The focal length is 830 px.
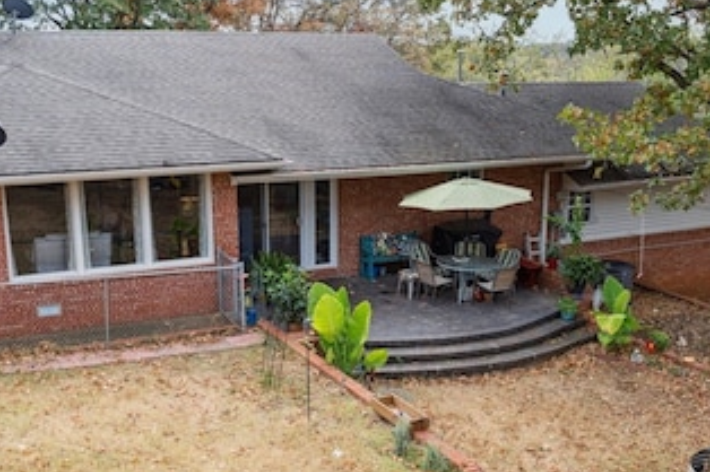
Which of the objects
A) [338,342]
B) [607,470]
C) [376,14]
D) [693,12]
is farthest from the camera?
[376,14]

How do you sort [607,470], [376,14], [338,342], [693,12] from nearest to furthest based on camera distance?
[607,470]
[338,342]
[693,12]
[376,14]

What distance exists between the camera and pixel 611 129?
13690 mm

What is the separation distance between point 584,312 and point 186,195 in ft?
24.9

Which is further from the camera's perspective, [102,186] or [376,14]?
[376,14]

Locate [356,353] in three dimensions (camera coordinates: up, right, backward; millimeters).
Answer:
(-1745, 17, -12179)

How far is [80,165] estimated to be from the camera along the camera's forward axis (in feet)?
41.0

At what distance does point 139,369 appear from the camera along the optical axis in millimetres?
12141

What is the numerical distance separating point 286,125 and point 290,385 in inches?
260

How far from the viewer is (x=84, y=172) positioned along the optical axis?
12.4m

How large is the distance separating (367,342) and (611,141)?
16.5ft

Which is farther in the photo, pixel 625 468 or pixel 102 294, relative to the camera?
pixel 102 294

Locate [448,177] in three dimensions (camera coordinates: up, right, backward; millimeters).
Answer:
(1196, 1963, -17630)

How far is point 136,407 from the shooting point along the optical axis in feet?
35.4

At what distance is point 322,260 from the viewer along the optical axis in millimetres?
17057

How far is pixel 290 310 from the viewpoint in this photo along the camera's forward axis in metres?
13.6

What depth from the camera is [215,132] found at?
15.4 m

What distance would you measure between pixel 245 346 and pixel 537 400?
4.61 meters

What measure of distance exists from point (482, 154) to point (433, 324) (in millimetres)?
4497

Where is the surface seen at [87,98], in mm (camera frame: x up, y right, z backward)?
(2325, -4580, -14544)

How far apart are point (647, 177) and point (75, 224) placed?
1308 cm

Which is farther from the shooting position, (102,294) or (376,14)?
(376,14)

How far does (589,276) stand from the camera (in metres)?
16.6
